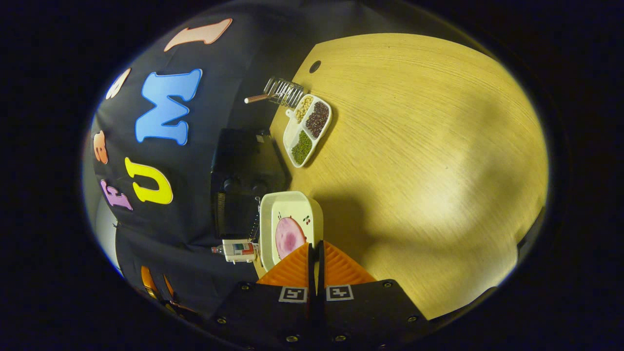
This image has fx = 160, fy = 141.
[request] Does the gap between the lens and the spot at pixel (220,149) exceed 45 centimetres? True or false?
[reply] False.
[request] Say whether the white dish near (291,229) sits closer to the lens than the spot at pixel (228,91) does. True or false?
[reply] True.
[request] Between the spot at pixel (258,286) and the spot at pixel (376,274), which is at greater depth?
[reply] The spot at pixel (376,274).
[request] Tell me the distance from the viewpoint to the spot at pixel (286,268). Round it. Say it as you would aloud.
[reply] Nine centimetres.
[request] What depth would a depth sensor at the camera report for the spot at pixel (440,142)? Round it. Say it as you would aloud.
[reply] Eleven centimetres.
[request] If I'm looking through this camera, how far away is the spot at pixel (357,81)? Round it. Say it as you would aloud.
[reply] Twenty-one centimetres.
